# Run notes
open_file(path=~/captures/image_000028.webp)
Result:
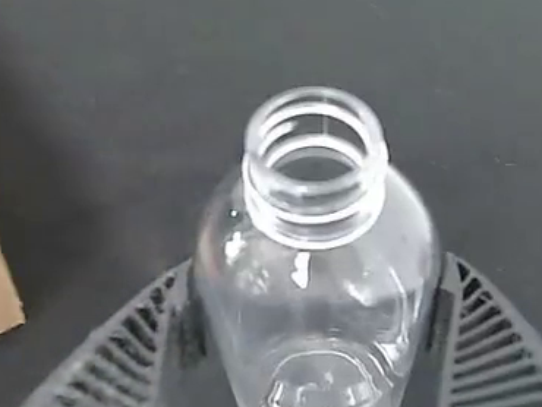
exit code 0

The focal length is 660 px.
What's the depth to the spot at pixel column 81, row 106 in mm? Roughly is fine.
Roughly 243 mm.
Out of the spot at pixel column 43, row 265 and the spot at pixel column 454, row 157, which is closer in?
The spot at pixel column 43, row 265.
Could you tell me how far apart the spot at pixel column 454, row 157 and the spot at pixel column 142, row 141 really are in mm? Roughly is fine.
Roughly 114 mm.
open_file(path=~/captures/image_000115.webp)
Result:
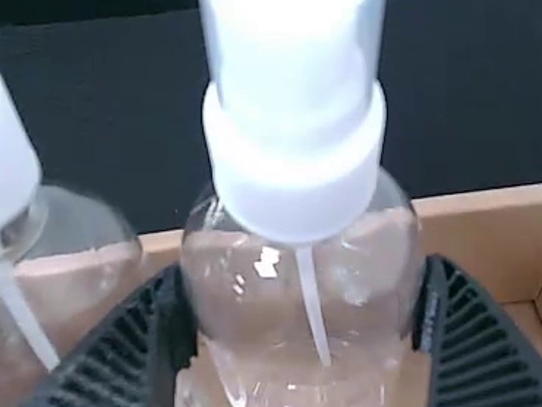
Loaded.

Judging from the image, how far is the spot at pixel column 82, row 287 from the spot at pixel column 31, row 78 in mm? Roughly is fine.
Roughly 181 mm.
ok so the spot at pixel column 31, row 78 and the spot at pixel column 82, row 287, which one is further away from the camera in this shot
The spot at pixel column 31, row 78.
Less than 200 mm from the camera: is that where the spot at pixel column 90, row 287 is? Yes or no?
Yes.
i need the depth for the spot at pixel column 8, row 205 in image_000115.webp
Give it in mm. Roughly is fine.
Roughly 97 mm.
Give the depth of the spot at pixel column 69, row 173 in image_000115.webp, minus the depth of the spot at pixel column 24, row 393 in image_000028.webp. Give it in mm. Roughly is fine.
53 mm.
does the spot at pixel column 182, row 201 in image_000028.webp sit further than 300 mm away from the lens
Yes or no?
No.
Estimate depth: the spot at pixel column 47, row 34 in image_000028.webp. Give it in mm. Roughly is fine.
Roughly 260 mm.
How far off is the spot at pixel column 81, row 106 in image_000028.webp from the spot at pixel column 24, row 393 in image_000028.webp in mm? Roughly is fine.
Roughly 103 mm.
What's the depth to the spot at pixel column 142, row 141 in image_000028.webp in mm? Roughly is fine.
Roughly 237 mm.
